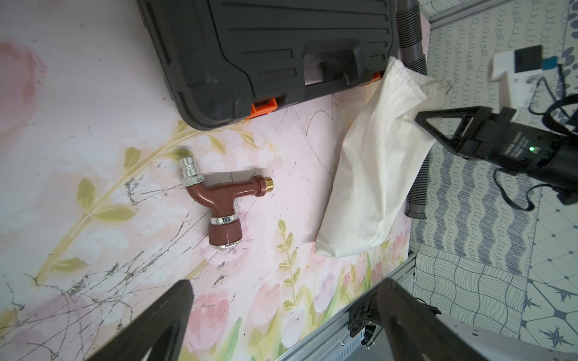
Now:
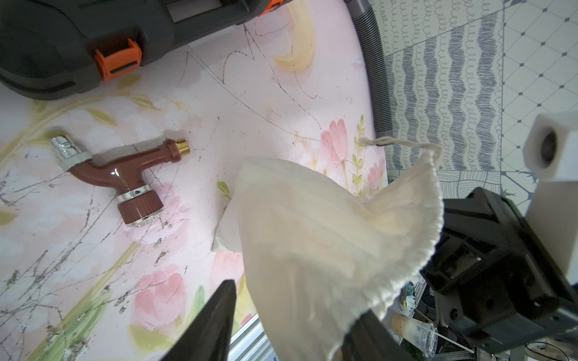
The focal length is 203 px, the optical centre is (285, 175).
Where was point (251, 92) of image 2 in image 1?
[323, 147]
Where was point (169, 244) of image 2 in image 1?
[228, 269]
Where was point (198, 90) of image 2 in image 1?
[288, 137]
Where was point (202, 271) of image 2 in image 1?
[244, 303]
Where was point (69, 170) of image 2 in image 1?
[187, 186]
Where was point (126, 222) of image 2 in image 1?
[212, 243]
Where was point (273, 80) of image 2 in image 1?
[341, 139]
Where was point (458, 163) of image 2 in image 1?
[484, 256]
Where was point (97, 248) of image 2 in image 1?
[177, 259]
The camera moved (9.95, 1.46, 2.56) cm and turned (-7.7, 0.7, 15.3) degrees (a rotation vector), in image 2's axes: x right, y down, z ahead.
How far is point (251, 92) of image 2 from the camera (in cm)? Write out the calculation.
In image 1: (323, 147)
Lens distortion: small
With the camera's turn undone = (323, 147) rotated by (7.7, -0.7, -15.3) degrees = (309, 110)
Parallax in x = 309 - 251 = 58 px
Pixels from centre = 309 - 285 = 24 px
Depth = (focal length * move right - pixels from centre * move ahead) / parallax = (203 * 9.95 - 24 * 2.56) / 58 = (2019.85 - 61.44) / 58 = 1958.41 / 58 = 33.8 cm
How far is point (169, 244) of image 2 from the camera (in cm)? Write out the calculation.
In image 1: (228, 269)
Lens distortion: small, but non-square pixels can throw off triangulation
Depth by eye ~ 26.4 cm
